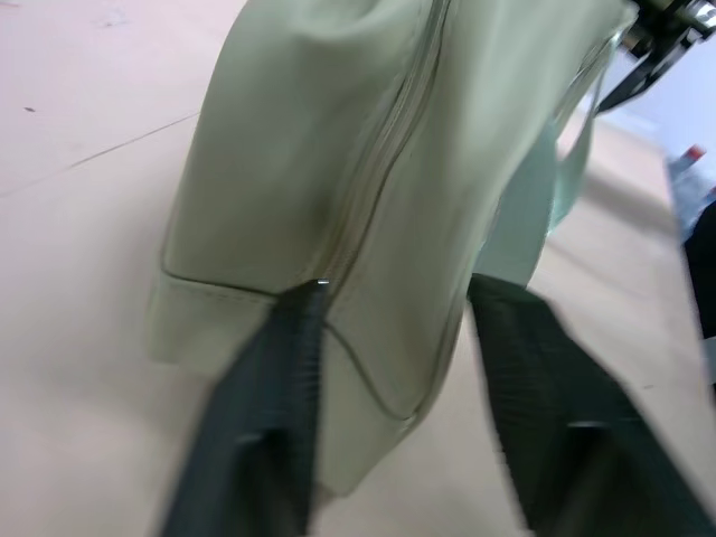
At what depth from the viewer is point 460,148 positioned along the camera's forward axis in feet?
0.309

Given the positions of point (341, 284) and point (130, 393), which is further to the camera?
point (130, 393)

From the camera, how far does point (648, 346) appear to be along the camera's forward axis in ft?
0.932

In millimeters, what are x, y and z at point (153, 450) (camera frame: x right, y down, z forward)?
(-73, 64, 153)

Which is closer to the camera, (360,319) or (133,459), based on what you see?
(360,319)

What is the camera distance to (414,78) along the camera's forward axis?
98 mm

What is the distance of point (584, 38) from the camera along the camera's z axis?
0.115 m

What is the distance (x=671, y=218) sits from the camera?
17.26 inches

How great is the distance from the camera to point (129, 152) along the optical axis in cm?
25.5

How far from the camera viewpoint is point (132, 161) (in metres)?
0.250

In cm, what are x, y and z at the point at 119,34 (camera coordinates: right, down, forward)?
(-19.2, -18.6, 34.2)

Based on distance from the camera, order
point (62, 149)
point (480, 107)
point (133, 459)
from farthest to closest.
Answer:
point (62, 149) → point (133, 459) → point (480, 107)

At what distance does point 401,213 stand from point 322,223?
0.84 inches

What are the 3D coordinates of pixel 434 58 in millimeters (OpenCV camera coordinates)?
(16, -47, 98)

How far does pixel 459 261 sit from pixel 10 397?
0.160 meters

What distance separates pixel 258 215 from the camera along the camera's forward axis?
0.108 m

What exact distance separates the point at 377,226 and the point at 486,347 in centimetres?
3.8

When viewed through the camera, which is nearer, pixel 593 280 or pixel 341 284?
pixel 341 284

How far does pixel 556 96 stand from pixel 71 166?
0.240 meters

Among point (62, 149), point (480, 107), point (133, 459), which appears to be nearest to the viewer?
point (480, 107)

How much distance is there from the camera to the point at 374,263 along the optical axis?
0.108 m

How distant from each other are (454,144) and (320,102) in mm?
32
